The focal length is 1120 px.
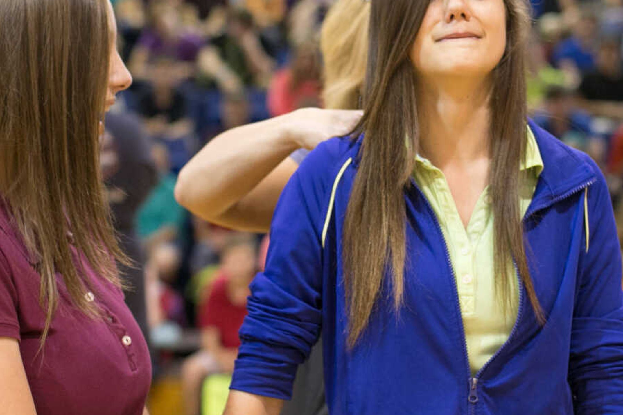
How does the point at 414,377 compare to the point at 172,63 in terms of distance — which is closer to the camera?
the point at 414,377

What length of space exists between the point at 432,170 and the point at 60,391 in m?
0.56

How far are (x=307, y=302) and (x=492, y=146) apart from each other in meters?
0.33

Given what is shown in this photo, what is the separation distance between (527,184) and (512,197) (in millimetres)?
66

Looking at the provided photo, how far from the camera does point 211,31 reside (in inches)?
424

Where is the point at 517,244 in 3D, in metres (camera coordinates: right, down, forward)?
(0.26, 0.05, 1.43)

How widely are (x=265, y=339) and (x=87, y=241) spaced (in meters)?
0.27

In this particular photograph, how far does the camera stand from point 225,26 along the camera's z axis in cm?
1053

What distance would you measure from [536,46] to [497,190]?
27.1 ft

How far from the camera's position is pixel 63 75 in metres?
1.34

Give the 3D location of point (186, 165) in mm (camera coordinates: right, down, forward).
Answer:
(-204, -68, 1843)

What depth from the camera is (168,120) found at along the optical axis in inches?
357

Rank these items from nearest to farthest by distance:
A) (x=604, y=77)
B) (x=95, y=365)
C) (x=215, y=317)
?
(x=95, y=365), (x=215, y=317), (x=604, y=77)

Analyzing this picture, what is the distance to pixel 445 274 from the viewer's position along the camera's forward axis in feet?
4.67

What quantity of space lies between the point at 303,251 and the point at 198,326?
17.6 feet

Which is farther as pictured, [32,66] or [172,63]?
[172,63]

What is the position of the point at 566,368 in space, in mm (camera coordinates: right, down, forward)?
(332, 210, 1446)

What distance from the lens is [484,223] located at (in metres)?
1.48

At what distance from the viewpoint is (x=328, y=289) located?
4.90 ft

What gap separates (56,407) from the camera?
1288mm

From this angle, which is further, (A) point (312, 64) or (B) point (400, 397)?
(A) point (312, 64)

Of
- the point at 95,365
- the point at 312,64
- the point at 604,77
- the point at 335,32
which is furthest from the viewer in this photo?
the point at 604,77

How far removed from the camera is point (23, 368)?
1.25 metres
